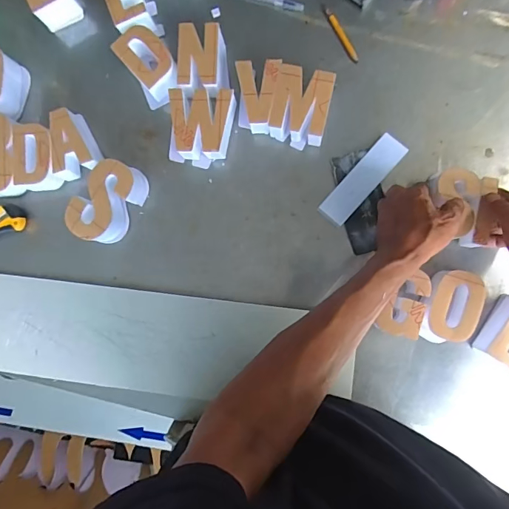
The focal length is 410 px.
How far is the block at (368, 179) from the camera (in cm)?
54.9
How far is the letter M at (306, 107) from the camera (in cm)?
54.3
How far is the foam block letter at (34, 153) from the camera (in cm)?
57.9
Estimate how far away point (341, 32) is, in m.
0.557
